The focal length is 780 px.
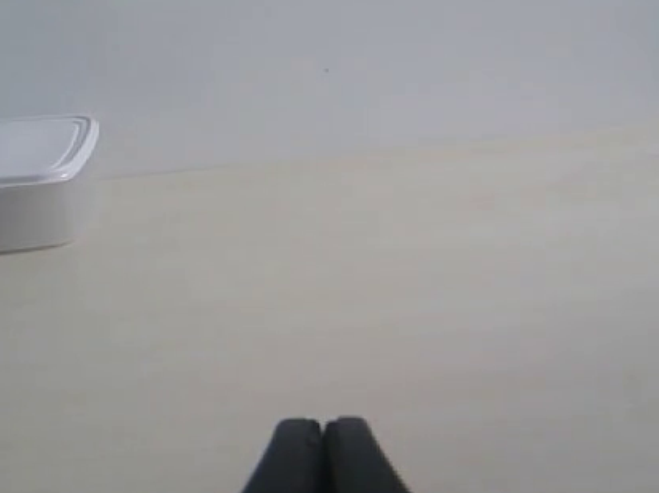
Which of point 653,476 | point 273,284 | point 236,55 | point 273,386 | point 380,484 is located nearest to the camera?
point 380,484

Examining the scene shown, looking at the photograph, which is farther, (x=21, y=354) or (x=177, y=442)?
(x=21, y=354)

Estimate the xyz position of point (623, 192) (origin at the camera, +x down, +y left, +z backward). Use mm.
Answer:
(-42, -227, -617)

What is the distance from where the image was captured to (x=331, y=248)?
56.3 cm

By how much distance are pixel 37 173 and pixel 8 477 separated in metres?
0.244

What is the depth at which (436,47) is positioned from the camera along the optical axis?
0.658m

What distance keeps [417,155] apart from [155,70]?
23.7 centimetres

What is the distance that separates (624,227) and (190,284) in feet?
1.016

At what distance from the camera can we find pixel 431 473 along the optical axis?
37.1cm

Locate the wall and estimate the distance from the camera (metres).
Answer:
[364, 16], 0.637 metres

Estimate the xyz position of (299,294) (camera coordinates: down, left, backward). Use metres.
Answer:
(0.031, 0.020, -0.513)

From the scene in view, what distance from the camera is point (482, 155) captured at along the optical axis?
695mm

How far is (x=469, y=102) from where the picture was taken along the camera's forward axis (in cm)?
68.9

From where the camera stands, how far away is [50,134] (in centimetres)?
62.0

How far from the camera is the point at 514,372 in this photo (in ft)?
1.422

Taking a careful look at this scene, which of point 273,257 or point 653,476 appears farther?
point 273,257

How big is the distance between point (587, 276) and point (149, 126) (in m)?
0.377

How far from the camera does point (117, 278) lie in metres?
0.543
